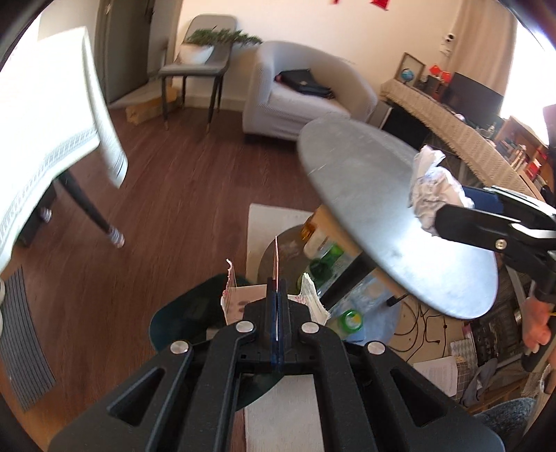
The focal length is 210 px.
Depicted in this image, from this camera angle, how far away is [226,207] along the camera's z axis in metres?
0.887

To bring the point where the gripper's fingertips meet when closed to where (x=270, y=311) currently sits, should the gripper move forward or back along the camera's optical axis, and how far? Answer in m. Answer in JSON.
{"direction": "back", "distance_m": 0.038}

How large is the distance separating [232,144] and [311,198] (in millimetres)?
593

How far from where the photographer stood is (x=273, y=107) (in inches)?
39.10

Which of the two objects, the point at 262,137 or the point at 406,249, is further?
the point at 262,137

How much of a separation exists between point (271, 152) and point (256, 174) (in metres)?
0.255

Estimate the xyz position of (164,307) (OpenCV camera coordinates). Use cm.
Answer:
(-19.8, 13.7, 32.4)

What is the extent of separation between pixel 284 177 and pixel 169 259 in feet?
2.310

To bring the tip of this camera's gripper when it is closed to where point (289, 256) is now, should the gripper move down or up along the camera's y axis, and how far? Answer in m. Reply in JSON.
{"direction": "down", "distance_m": 0.043}

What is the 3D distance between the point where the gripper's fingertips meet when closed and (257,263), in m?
0.637

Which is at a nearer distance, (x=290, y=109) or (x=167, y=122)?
(x=290, y=109)

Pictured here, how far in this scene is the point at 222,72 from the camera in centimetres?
99.5

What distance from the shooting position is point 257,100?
3.154ft

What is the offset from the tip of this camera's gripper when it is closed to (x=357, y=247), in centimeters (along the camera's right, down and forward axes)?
(8.1, -1.8, 7.1)

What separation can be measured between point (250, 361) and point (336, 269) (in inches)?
17.37

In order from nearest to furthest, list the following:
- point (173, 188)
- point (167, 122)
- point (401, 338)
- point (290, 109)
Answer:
1. point (401, 338)
2. point (173, 188)
3. point (290, 109)
4. point (167, 122)

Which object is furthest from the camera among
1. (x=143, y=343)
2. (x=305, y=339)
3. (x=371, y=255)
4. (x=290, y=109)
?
(x=290, y=109)

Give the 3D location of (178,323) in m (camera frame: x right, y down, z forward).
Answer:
(-0.217, 0.205, 0.405)

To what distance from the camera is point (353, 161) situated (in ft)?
0.991

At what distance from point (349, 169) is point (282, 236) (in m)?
0.421

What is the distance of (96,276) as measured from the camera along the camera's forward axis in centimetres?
54.7

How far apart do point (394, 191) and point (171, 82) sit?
189.4 cm

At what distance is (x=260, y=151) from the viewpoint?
1.218m

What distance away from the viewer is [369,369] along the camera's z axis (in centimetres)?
5.8

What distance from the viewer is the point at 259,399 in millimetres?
467

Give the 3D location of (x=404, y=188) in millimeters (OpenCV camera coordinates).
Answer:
(211, -70, 301)
